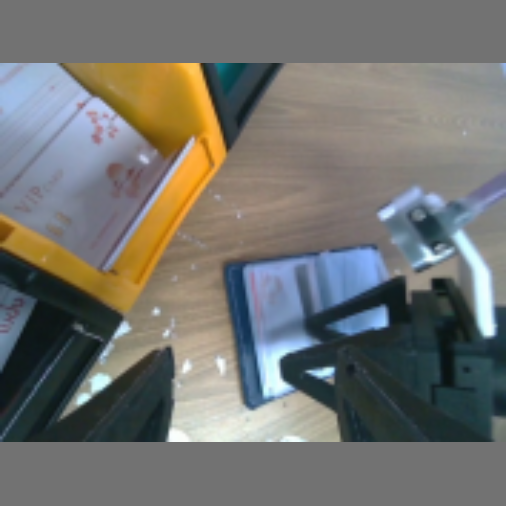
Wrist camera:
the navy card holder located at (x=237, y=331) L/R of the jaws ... Left.
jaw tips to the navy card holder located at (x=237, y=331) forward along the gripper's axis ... 10.3 centimetres.
